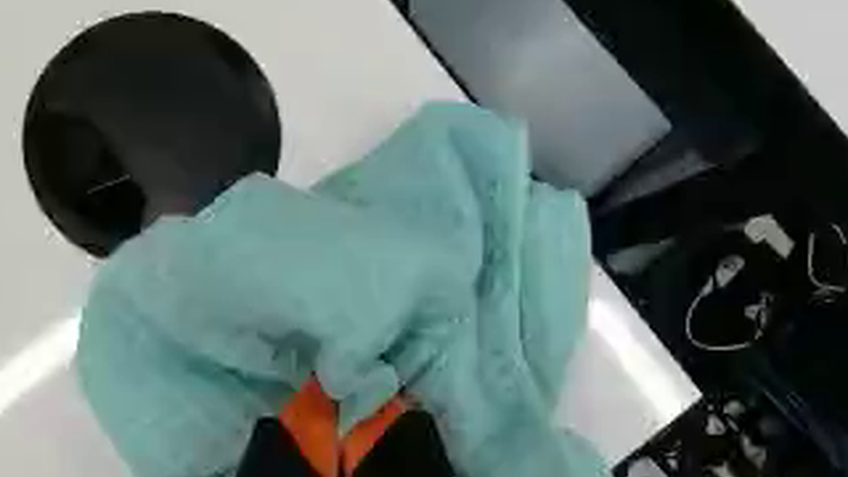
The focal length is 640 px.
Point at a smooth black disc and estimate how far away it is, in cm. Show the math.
Position in the image: (107, 107)
Endpoints: (30, 174), (257, 64)
Size in the image = √((257 − 30)² + (174 − 64)²) = 252 px
True size ≈ 8.7 cm
Distance from the camera = focal length × true size ÷ size in the image = 640 × 8.7 ÷ 252 = 22.1 cm
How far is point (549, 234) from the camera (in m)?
0.186
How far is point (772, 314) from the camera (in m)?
0.798
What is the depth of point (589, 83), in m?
0.978
